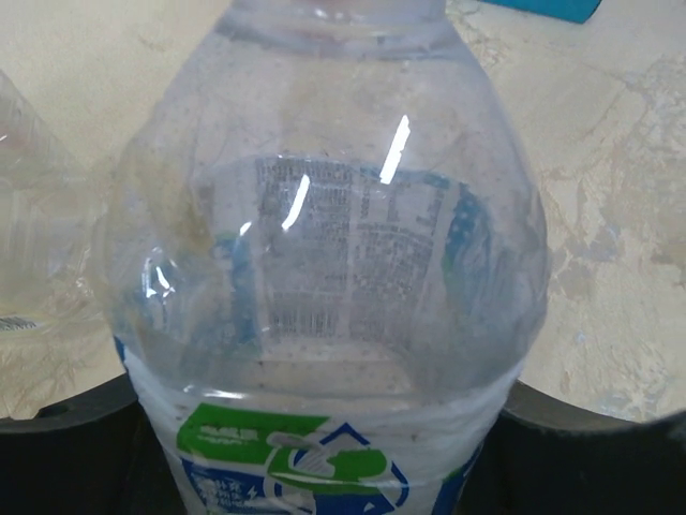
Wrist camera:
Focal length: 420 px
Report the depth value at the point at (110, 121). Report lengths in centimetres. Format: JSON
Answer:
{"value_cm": 28.5}
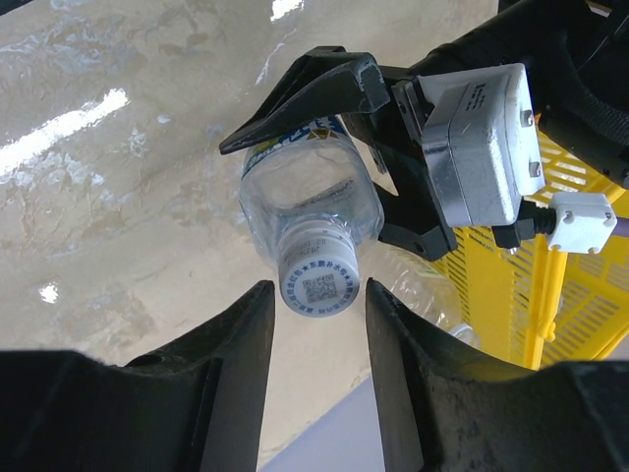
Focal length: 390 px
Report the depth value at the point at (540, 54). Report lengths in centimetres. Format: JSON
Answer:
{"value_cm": 18.8}
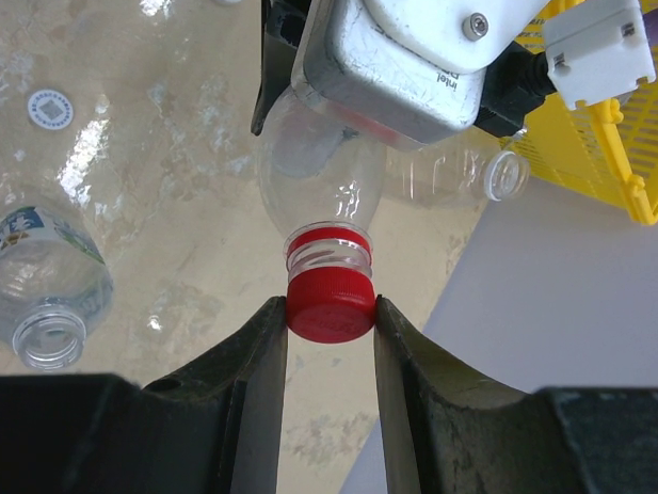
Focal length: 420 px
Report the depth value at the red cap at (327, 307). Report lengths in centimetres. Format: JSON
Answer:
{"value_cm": 13.1}
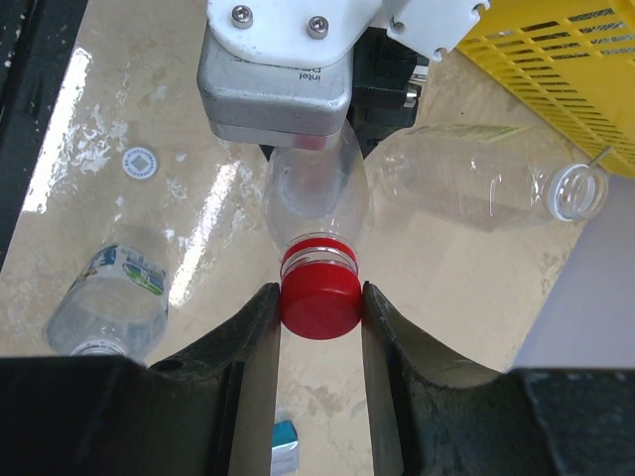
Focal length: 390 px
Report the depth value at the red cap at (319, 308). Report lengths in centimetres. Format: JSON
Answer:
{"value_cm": 13.8}
